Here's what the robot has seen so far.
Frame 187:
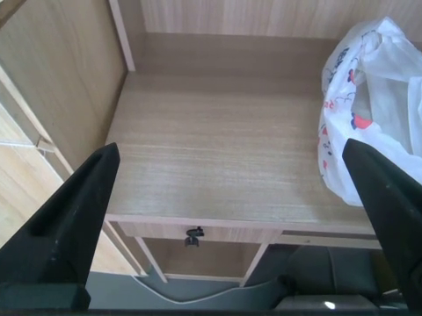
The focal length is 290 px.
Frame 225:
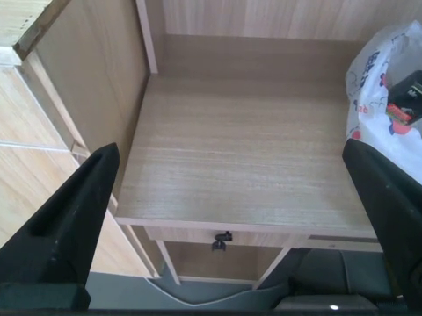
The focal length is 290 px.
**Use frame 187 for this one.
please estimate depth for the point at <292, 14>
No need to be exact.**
66 centimeters

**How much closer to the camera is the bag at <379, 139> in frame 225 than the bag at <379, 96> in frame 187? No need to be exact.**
17 centimeters

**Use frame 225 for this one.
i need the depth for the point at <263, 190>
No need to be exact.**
47 centimeters

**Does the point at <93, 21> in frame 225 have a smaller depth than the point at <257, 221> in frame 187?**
yes

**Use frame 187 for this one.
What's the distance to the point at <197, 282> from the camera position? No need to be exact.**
105 centimeters

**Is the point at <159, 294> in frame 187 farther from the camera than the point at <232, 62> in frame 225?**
yes

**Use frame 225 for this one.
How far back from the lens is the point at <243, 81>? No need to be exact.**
62 centimeters

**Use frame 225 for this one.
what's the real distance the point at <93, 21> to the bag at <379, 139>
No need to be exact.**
40 centimeters

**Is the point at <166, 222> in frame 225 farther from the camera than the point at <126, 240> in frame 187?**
no

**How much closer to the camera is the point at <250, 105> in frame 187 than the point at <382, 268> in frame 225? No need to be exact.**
53 centimeters

